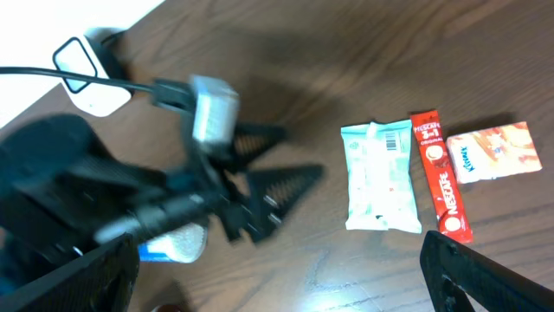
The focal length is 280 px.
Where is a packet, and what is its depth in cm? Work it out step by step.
Location: (382, 204)
Opposite edges: (375, 123), (383, 230)
Size in pixels = √((383 - 375)² + (230 - 123)²) = 107 px
Real size ≈ 13.5 cm
Depth = focal length · real size / size in pixels = 280 · 13.5 / 107 = 35.3 cm
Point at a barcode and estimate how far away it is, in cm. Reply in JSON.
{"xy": [389, 134], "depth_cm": 35.2}
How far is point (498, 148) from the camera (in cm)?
29.4
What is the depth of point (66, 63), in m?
0.497
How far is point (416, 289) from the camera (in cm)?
32.8
